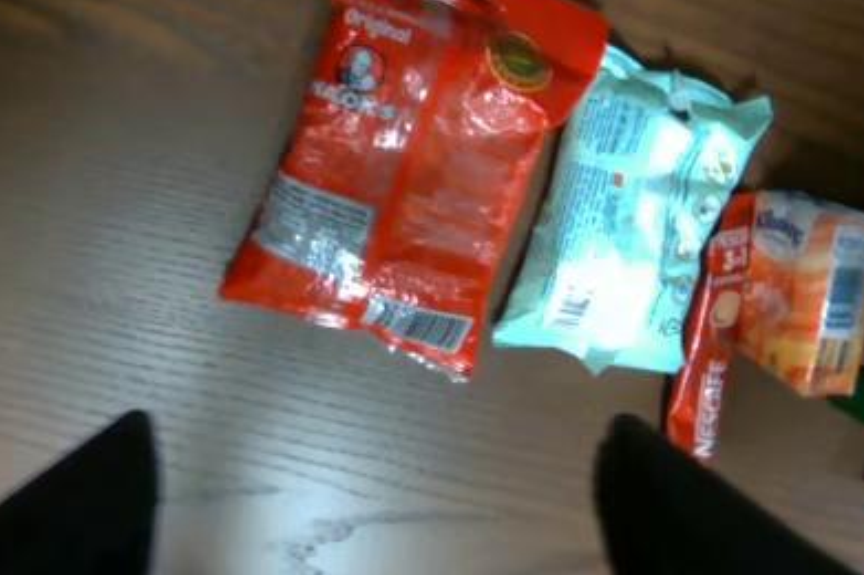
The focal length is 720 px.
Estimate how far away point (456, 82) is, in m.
0.26
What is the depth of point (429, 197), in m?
0.27
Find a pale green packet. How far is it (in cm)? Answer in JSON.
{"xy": [659, 133], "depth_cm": 28.4}
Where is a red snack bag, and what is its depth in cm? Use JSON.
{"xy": [462, 54], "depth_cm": 26.1}
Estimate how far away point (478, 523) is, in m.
0.34
